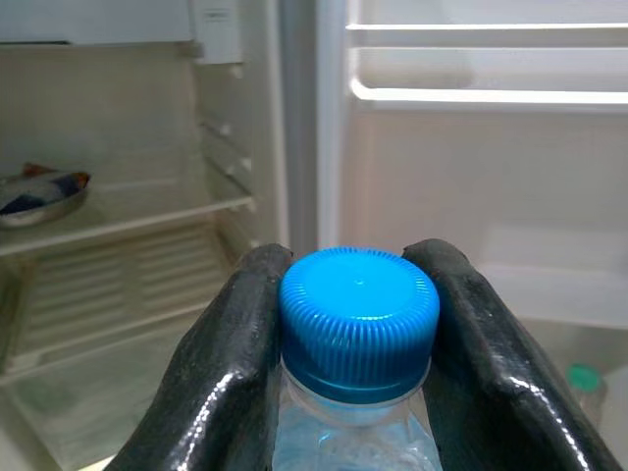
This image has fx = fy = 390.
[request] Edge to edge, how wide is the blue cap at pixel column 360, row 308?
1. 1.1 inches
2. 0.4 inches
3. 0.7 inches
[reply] 1.
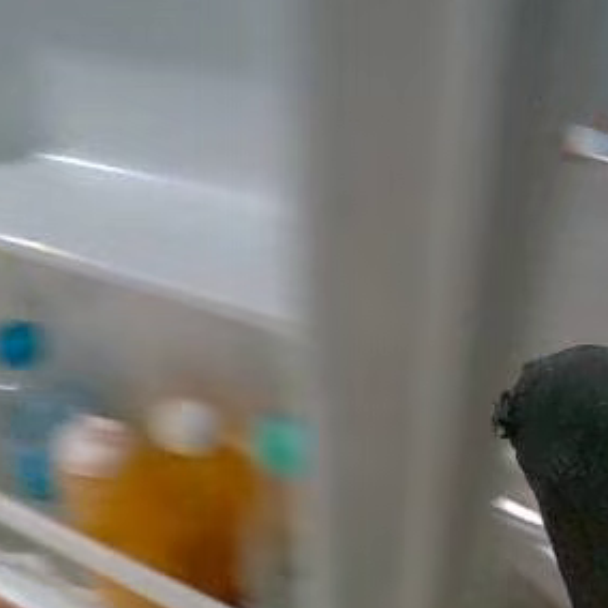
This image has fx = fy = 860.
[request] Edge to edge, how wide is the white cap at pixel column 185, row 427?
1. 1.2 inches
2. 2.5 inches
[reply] 1.
